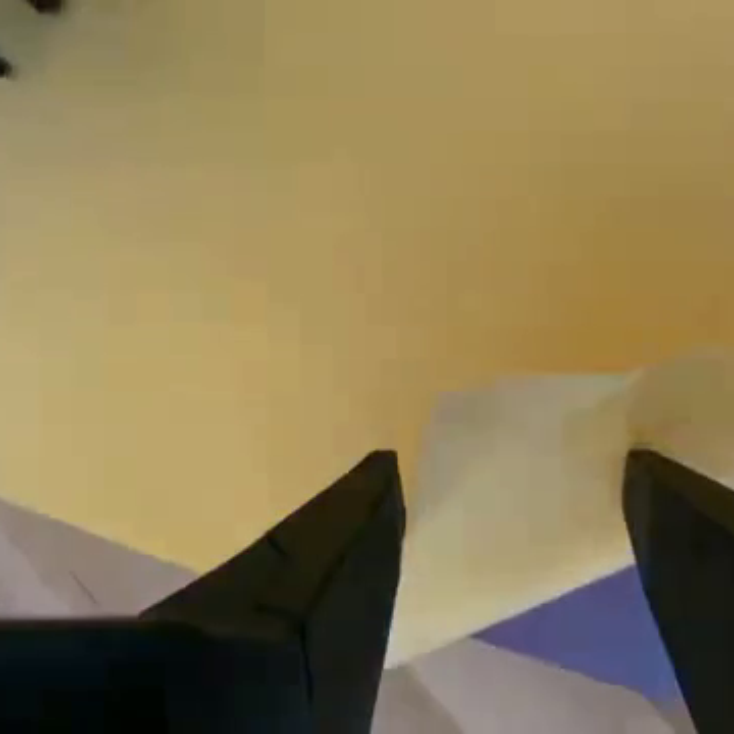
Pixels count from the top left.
Q1. how far left or right do the fingers have to go to be in line with the yellow sheet located at (292, 215)
A1. 5.1 cm left

Q2. How far should the end effector advance along its axis to be level with the yellow sheet located at (292, 215)?
A2. 6.3 cm

